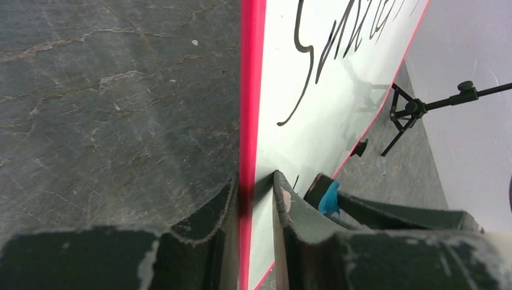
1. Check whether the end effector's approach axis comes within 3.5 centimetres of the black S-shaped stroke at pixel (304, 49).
Nope
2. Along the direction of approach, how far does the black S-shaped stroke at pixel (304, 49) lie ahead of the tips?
2.3 centimetres
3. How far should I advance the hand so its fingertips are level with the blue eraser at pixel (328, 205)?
3.3 centimetres
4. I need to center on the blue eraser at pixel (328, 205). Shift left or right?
Right
